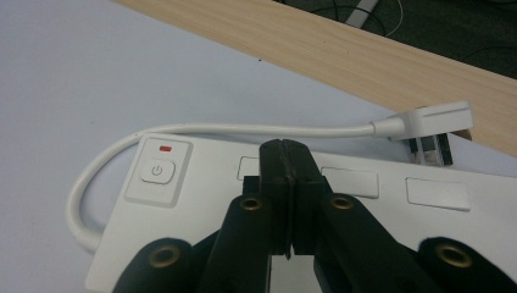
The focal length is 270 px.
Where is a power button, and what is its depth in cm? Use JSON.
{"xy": [156, 173], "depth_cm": 14.2}
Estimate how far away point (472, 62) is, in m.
1.060
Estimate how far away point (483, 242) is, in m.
0.123
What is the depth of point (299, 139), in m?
0.179
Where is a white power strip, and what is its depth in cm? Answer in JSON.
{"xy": [428, 202], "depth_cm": 13.2}
